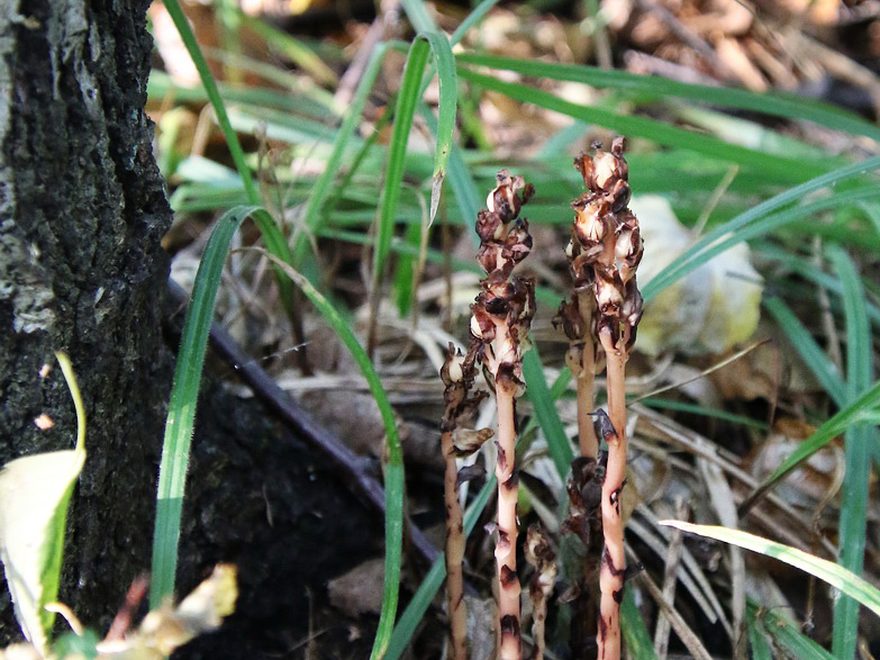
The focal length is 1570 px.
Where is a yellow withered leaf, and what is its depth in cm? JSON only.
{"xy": [698, 292], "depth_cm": 48.3}
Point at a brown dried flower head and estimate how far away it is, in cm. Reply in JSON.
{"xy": [500, 283], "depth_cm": 33.0}
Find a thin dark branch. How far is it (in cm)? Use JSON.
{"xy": [305, 425], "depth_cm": 42.2}
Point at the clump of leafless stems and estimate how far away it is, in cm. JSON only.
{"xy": [592, 467], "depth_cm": 36.9}
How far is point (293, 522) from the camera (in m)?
0.42
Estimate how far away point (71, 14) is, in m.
0.32
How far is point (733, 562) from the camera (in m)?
0.42
